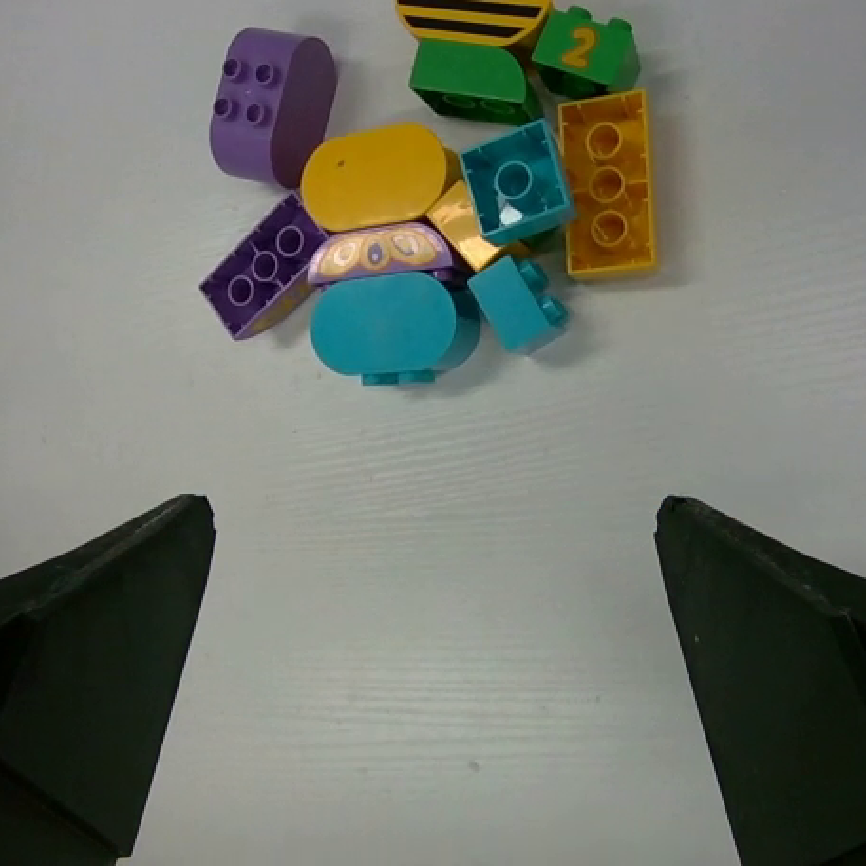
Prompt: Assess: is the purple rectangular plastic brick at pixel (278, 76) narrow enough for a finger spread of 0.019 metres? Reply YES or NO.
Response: NO

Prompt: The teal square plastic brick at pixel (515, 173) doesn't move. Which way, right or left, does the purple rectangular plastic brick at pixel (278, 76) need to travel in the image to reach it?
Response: right

